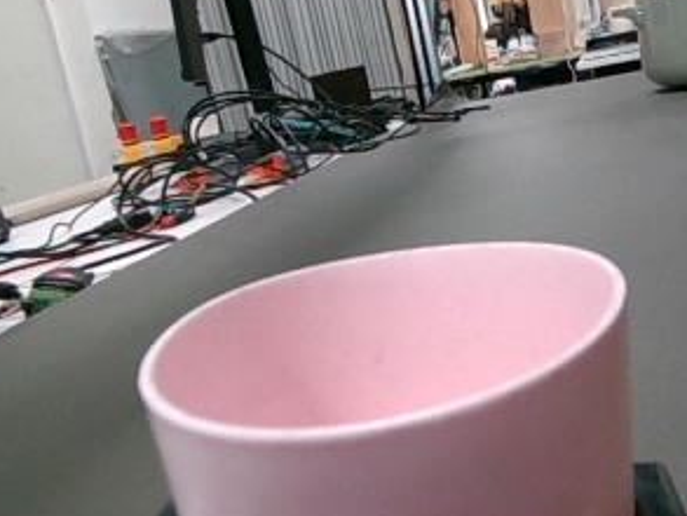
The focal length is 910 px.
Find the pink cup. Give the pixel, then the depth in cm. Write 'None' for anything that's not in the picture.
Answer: (406,477), 10.3 centimeters
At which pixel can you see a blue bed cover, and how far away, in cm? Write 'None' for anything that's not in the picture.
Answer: None
